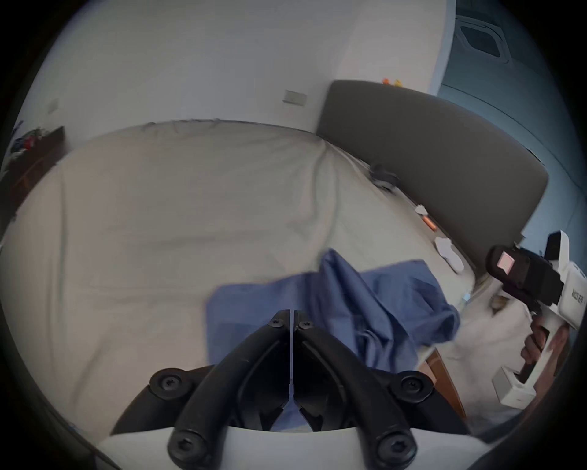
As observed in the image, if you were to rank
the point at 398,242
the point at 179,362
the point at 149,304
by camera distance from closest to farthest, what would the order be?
the point at 179,362 → the point at 149,304 → the point at 398,242

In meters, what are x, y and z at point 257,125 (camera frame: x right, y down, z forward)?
(-0.236, -0.719, 0.971)

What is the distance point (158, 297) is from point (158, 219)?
0.15 metres

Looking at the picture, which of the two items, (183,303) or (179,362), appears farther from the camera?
(183,303)

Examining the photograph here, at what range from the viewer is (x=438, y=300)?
0.22m

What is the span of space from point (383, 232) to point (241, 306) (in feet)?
1.14

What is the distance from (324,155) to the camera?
2.362ft

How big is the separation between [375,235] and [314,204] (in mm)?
157

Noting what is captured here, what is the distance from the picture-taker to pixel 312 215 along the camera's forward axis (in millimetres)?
355

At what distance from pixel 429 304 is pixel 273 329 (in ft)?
0.99

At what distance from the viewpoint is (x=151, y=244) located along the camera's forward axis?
0.21 meters

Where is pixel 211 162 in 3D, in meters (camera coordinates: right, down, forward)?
(-0.235, -0.208, 0.434)

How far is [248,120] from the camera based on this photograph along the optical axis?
42.28 inches

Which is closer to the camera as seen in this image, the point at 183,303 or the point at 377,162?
the point at 183,303

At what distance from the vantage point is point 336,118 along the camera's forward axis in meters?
1.03

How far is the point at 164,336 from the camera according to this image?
0.437 feet

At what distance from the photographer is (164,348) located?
0.12 meters

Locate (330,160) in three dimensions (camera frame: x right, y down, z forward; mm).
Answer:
(156, -317, 680)

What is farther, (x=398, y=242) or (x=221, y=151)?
(x=221, y=151)

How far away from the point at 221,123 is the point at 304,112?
67.5 centimetres

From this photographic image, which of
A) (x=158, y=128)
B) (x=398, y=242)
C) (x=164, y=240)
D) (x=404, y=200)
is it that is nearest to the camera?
(x=164, y=240)

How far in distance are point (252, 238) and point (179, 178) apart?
0.26 meters

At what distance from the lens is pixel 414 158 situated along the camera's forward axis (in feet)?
1.97
